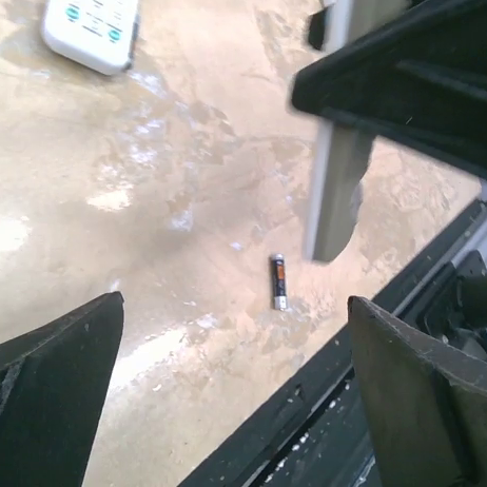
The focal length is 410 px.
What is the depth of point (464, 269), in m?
0.526
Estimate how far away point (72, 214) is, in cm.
23.3
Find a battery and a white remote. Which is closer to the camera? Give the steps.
Battery: pixel (276, 259), depth ≈ 32.1 cm
White remote: pixel (89, 25), depth ≈ 24.1 cm
Comparison: 24.1 < 32.1
Closer to the camera: white remote
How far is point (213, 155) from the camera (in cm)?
31.0
